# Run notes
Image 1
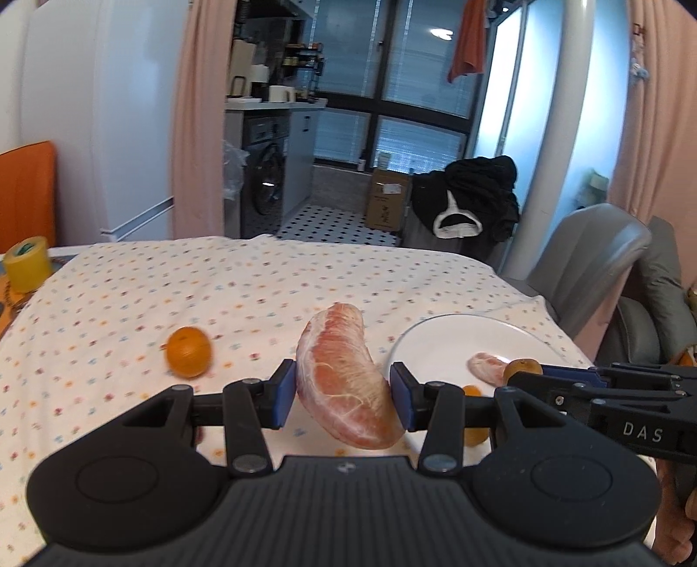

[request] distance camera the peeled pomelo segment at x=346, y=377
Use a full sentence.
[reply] The depth of the peeled pomelo segment at x=346, y=377 is 13.9 centimeters.
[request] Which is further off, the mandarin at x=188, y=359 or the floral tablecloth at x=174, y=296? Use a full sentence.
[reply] Between the mandarin at x=188, y=359 and the floral tablecloth at x=174, y=296, the one lying at greater depth is the floral tablecloth.
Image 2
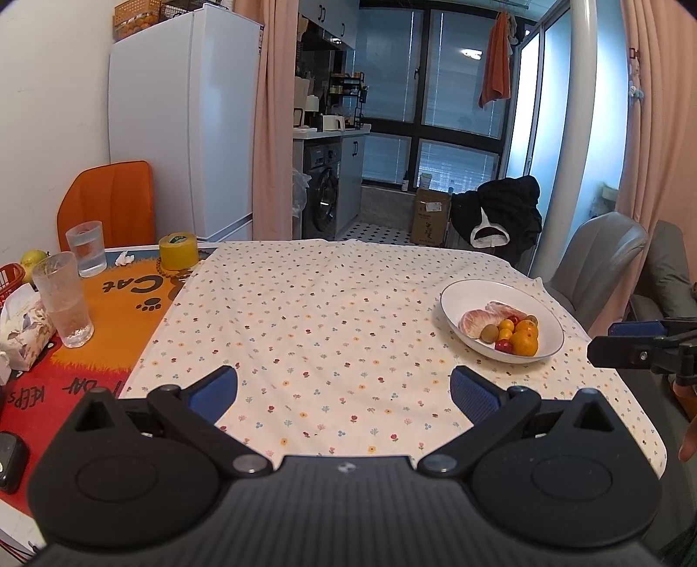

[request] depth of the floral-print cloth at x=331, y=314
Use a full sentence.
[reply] The distance between the camera and the floral-print cloth at x=331, y=314 comes out to 48.7 centimeters.
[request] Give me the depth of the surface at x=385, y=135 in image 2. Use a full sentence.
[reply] By my estimate, the surface at x=385, y=135 in image 2 is 277.6 centimeters from the camera.
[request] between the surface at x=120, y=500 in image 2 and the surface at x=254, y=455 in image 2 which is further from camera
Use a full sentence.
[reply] For the surface at x=120, y=500 in image 2 versus the surface at x=254, y=455 in image 2, the deeper object is the surface at x=254, y=455 in image 2.
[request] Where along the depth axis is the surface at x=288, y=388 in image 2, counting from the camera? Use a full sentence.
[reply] The camera is separated from the surface at x=288, y=388 in image 2 by 35.5 centimeters.
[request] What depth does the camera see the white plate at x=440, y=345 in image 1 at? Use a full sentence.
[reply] The camera sees the white plate at x=440, y=345 in image 1 at a depth of 29.9 centimeters.
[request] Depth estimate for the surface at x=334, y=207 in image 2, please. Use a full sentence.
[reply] The surface at x=334, y=207 in image 2 sits 231.8 centimeters from the camera.
